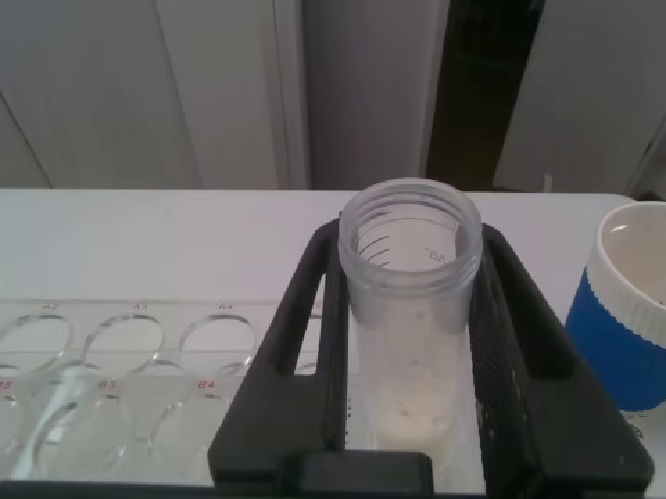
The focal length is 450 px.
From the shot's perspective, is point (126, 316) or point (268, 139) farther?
point (268, 139)

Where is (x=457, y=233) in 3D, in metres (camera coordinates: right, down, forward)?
(0.034, -0.004, 0.120)

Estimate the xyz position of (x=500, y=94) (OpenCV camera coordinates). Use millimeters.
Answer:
(769, -708, 2010)

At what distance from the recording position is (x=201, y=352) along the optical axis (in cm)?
25.1

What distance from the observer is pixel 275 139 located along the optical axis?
2.767ft

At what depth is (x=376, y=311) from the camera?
0.353 feet

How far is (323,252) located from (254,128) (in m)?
0.805

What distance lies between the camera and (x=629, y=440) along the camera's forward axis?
0.062 meters

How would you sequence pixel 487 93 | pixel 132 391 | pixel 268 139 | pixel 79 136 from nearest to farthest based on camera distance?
pixel 132 391
pixel 268 139
pixel 79 136
pixel 487 93

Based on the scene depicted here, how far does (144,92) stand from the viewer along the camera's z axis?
1.070m

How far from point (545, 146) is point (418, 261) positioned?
4.371 feet

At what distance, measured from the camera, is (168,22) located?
0.918m

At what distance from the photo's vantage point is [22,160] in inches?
46.86

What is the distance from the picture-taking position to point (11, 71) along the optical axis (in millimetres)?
1049

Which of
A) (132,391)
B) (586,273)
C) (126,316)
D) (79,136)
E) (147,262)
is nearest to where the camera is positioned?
(586,273)

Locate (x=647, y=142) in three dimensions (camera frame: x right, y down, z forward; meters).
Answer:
(0.875, -0.300, 1.182)

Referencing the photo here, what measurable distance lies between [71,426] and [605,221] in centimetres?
27.0

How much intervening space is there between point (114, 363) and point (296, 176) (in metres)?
0.696

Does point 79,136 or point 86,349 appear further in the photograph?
point 79,136

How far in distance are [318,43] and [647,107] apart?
2.871 feet

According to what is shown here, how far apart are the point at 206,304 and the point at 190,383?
0.173 feet

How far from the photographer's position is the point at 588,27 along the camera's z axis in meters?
1.050

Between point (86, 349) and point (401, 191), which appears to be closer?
point (401, 191)
